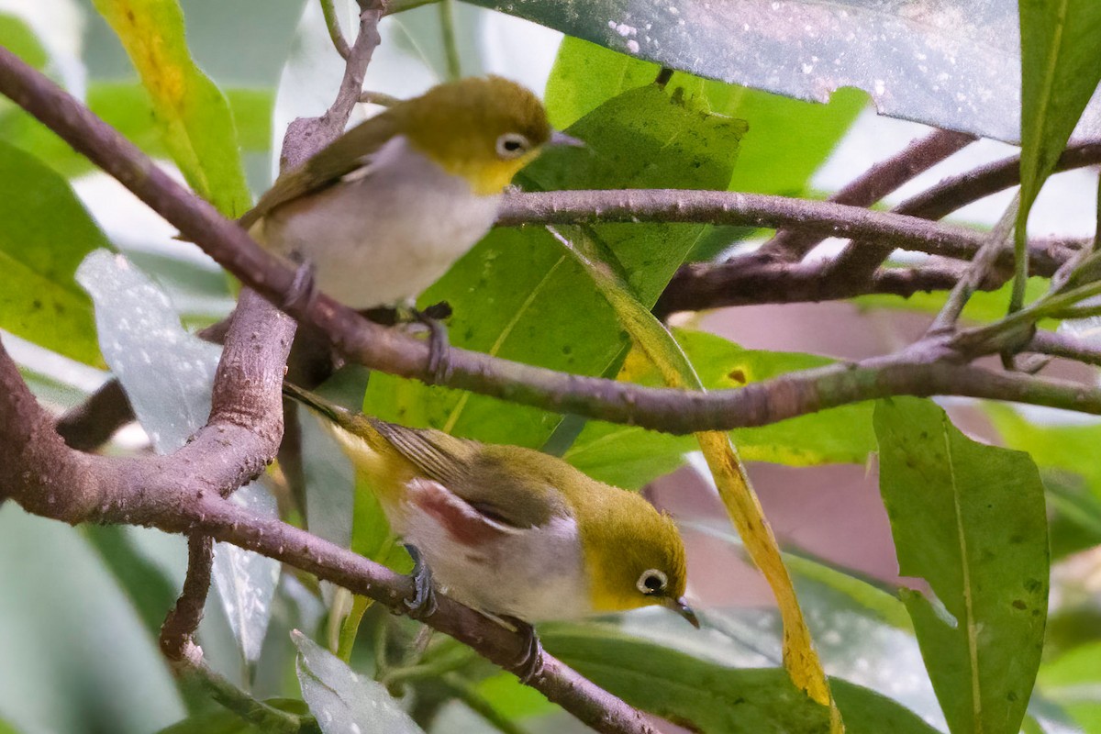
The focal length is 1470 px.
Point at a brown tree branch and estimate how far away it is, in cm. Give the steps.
Position in the image: (738, 216)
Edge pixels: (506, 199), (982, 236)
Size in the image = √((982 − 506)² + (236 − 199)²) = 477 px
Actual size ≈ 10.5 cm
Depth = focal length × actual size ÷ size in the image = 1470 × 10.5 ÷ 477 = 32.4 cm
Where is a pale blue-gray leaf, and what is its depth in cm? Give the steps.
Position in the image: (176, 415)
Edge pixels: (104, 250), (259, 652)
Size in the image = √((259 − 104)² + (652 − 250)²) = 431 px
Actual size ≈ 9.6 cm
Depth = focal length × actual size ÷ size in the image = 1470 × 9.6 ÷ 431 = 32.7 cm
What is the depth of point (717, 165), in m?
0.351
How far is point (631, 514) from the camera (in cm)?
35.4
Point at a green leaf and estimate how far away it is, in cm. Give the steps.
Position in the image: (550, 277)
Edge pixels: (434, 426), (698, 109)
Size in the image = √((698 − 434)² + (426 − 109)²) = 413 px
Actual size ≈ 9.9 cm
Depth = focal length × actual size ÷ size in the image = 1470 × 9.9 ÷ 413 = 35.2 cm
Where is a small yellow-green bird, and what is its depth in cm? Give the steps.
Position in the image: (514, 522)
Edge pixels: (283, 390), (695, 621)
Size in the image = √((695 − 283)² + (621 − 390)²) = 472 px
Actual size ≈ 11.3 cm
Depth = focal length × actual size ÷ size in the image = 1470 × 11.3 ÷ 472 = 35.2 cm
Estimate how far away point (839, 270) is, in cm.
38.3
